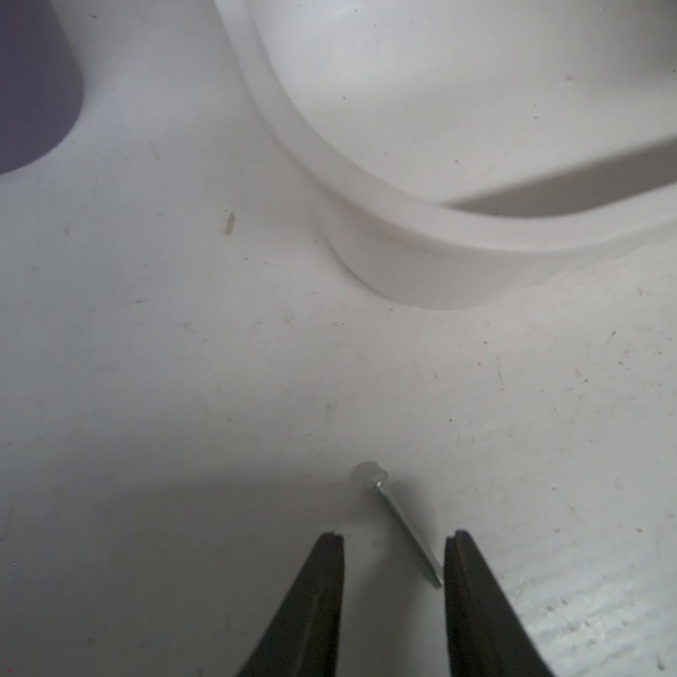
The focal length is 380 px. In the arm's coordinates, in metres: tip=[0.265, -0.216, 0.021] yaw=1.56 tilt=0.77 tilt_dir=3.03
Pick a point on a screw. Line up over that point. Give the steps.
Screw: pixel (378, 485)
Going straight down, the gripper lands at: (391, 535)
Error right in the image ≈ -0.004 m
Error up in the image ≈ 0.013 m
Image right, in the arm's axes = (cos(yaw), sin(yaw)) = (cos(1.56), sin(1.56)) = (0.011, 1.000)
Image up, in the arm's axes = (-sin(yaw), cos(yaw)) = (-1.000, 0.011)
Move = error right × image right + error up × image up = -0.004 × (0.011, 1.000) + 0.013 × (-1.000, 0.011) = (-0.013, -0.004) m
New position = tip + move = (0.265, -0.216) + (-0.013, -0.004) = (0.252, -0.220) m
Distance to move = √((-0.013)² + (-0.004)²) = 0.014 m
Already lined up (within 0.02 m)? 0.014 < 0.02, so yes
